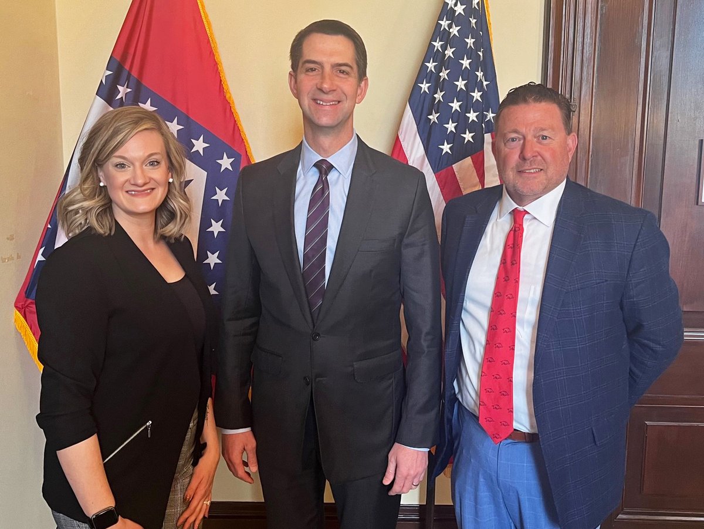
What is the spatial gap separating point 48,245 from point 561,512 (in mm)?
1978

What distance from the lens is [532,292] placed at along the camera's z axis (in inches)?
59.4

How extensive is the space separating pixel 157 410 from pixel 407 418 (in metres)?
0.71

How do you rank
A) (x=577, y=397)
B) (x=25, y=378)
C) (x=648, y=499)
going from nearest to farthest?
(x=577, y=397), (x=25, y=378), (x=648, y=499)

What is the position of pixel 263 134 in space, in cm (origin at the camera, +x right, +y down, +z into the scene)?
(-41, -60, 250)

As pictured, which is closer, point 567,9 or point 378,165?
point 378,165

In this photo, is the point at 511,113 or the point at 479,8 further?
the point at 479,8

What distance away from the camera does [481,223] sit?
1.67 m

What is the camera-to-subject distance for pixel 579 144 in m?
2.37

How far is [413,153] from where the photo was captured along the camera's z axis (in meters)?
2.31

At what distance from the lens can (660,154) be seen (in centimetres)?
238

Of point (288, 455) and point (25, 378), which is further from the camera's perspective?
point (25, 378)

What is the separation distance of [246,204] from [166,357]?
1.73ft

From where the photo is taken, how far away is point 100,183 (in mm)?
1509

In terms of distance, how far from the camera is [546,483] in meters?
1.52

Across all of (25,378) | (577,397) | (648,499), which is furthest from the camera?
(648,499)

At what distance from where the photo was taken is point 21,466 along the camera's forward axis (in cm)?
204

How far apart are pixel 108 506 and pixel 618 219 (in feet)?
4.97

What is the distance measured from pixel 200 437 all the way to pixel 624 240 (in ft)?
4.53

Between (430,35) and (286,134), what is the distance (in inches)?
30.7

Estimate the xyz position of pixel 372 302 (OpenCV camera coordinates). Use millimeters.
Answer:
(61, 110, 1592)

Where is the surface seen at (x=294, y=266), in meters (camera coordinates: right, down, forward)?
(-0.17, 0.01, 1.59)

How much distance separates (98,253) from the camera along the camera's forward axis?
1381 mm
